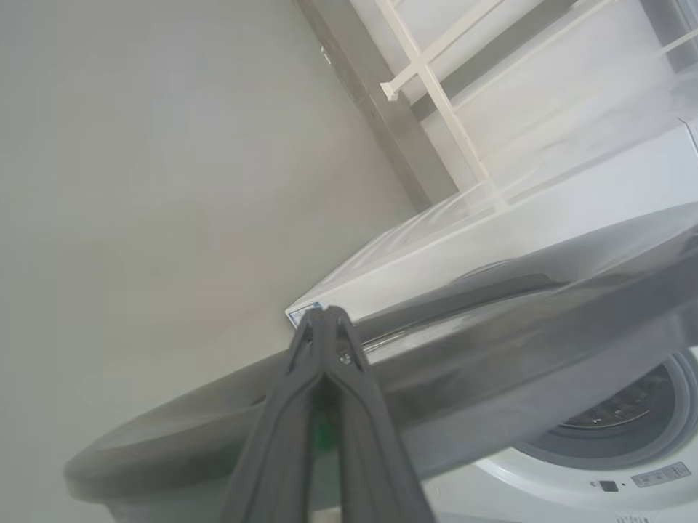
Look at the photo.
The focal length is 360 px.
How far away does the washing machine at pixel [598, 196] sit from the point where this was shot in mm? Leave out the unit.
379

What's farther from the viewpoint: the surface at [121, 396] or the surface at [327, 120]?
surface at [327, 120]

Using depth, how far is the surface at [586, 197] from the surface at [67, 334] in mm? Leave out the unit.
682

